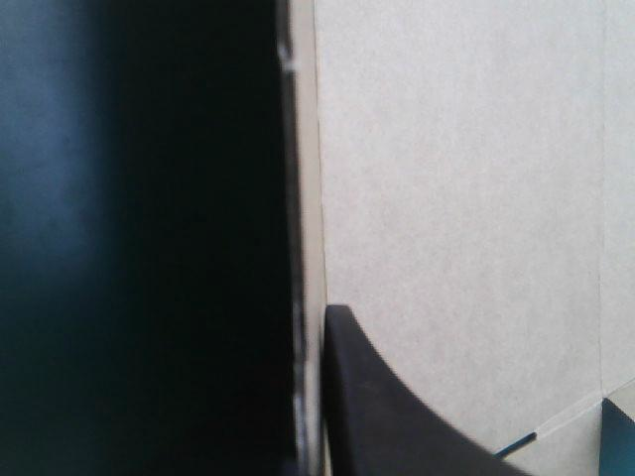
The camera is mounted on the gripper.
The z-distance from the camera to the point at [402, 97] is 6.9 in.
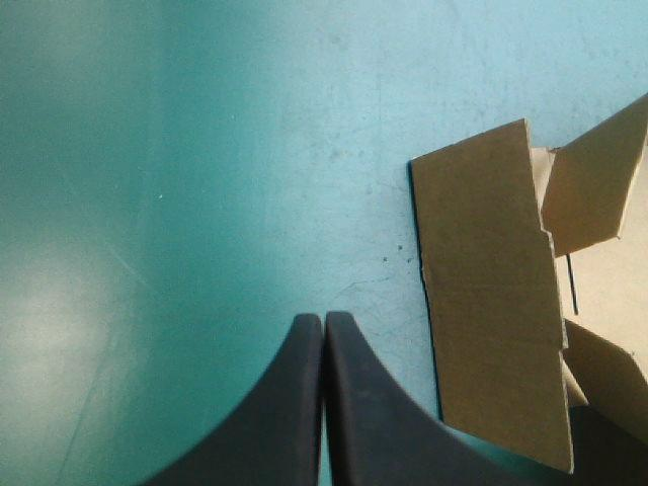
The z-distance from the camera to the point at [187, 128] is 13.2 in.
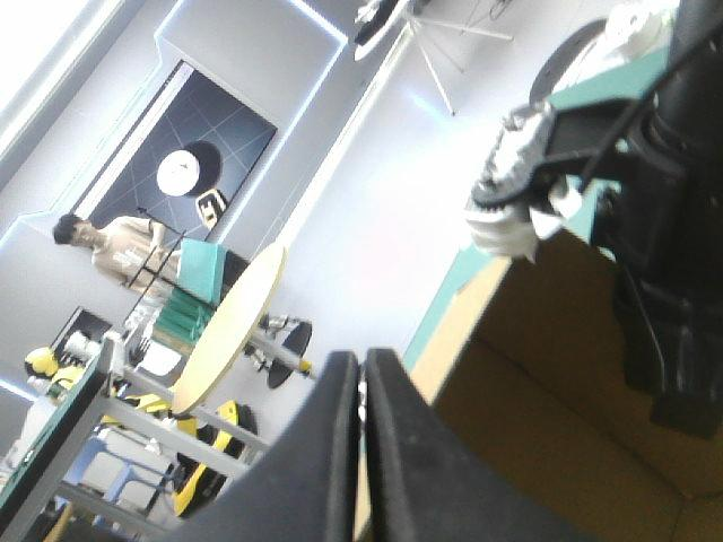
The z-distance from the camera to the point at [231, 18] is 209.5 in.
